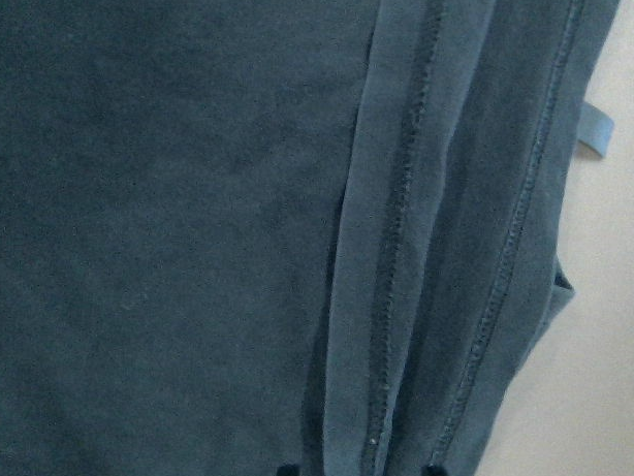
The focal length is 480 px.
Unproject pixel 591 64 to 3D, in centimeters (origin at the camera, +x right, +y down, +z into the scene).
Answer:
(10.6, -6.7, 18.3)

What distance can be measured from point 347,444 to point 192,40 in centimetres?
14.8

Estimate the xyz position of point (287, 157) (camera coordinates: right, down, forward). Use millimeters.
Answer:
(-10, -28, 165)

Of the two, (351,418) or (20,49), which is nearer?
(20,49)

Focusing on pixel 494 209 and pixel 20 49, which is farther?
pixel 494 209

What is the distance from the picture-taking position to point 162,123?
0.511ft

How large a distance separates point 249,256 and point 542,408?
0.134 meters

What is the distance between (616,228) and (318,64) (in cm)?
13.8

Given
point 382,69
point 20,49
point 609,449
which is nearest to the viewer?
point 20,49

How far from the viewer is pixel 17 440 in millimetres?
152

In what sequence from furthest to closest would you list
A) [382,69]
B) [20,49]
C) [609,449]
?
[609,449] > [382,69] > [20,49]

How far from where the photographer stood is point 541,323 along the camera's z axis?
0.587ft

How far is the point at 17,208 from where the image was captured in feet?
0.482

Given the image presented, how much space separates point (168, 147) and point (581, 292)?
0.555 ft

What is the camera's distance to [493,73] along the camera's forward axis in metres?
0.177

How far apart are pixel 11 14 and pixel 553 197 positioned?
0.190 meters

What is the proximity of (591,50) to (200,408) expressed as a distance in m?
0.196

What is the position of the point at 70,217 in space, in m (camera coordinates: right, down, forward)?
(-0.078, -0.007, 0.151)

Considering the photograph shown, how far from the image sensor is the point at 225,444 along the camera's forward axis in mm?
165

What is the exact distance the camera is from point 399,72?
170mm

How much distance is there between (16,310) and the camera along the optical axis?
15.0cm

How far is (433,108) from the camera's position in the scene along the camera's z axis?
17.3 cm
